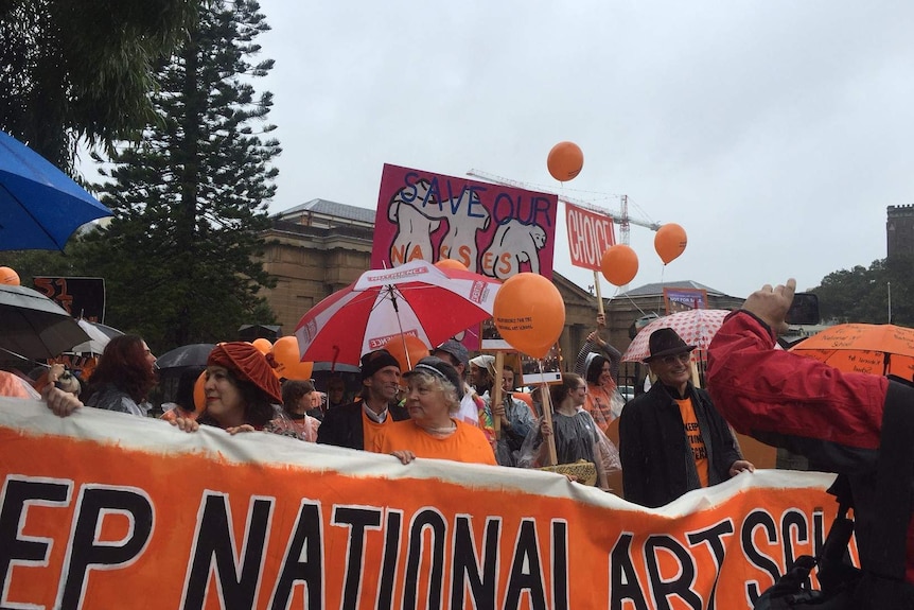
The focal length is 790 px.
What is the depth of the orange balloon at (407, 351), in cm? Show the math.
Edges: (391, 338), (412, 368)
Actual size: about 25.7 cm
Size in pixels = sqrt((412 - 391)^2 + (368 - 338)^2) = 37 px
Distance from the camera = focal length * actual size / size in pixels = 790 * 25.7 / 37 = 548.7 cm
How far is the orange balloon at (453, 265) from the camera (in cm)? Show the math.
Edges: (434, 263), (466, 265)
Actual size: about 26.3 cm
Size in pixels = sqrt((466 - 434)^2 + (265 - 263)^2) = 32 px
Distance from the camera = focal length * actual size / size in pixels = 790 * 26.3 / 32 = 649.3 cm
